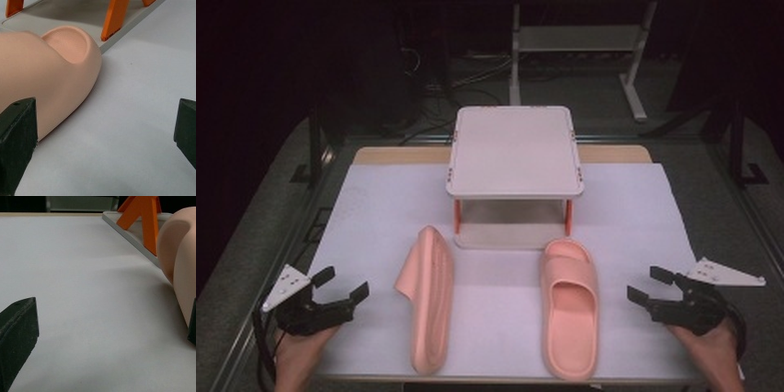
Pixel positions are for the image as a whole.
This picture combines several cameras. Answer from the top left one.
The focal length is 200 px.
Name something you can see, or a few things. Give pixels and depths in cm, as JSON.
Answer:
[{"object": "upright sandal", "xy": [30, 74], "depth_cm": 15.2}]

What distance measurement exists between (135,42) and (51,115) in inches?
6.12

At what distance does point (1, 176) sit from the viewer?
6.5 cm

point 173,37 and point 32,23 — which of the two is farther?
point 32,23

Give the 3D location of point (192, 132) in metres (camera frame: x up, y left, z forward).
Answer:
(-0.014, -0.040, 0.087)

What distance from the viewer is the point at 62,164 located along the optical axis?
0.507 ft

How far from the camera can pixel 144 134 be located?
0.161 metres

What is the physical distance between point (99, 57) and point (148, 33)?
0.101m

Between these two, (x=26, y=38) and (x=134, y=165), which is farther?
(x=26, y=38)

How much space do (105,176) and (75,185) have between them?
0.074ft

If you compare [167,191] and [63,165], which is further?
[63,165]

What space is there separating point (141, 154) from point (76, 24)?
22.9 cm

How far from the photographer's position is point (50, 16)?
347 millimetres

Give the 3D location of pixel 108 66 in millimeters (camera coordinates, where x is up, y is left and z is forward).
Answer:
(36, -12, 232)

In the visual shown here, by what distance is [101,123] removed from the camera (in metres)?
0.176

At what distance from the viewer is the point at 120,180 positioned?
0.139 meters

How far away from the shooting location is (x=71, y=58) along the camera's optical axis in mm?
203

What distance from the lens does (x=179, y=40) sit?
0.249 meters
